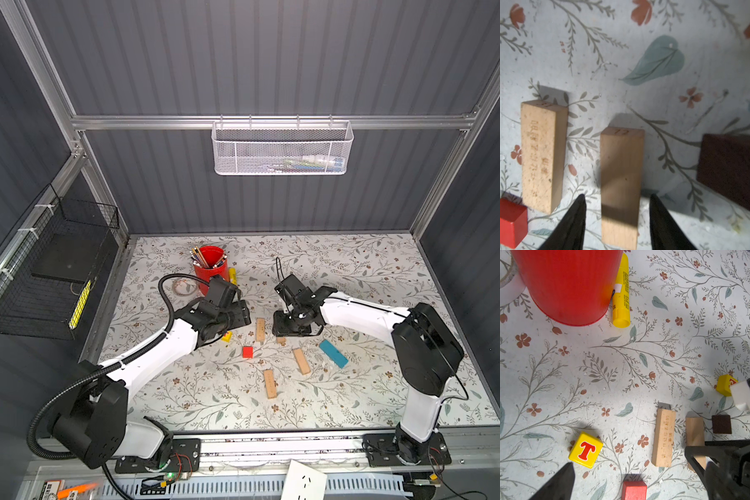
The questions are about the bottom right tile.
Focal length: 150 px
How far forward is the red cube located at (634,493), measured from the fingertips along where the gripper points? Answer: 5.3 centimeters
Compute the x-y correction (end-effector frame, no approach) needed to point the gripper at the red cube located at (634,493). Answer: 0.5 centimeters to the left; 11.6 centimeters down
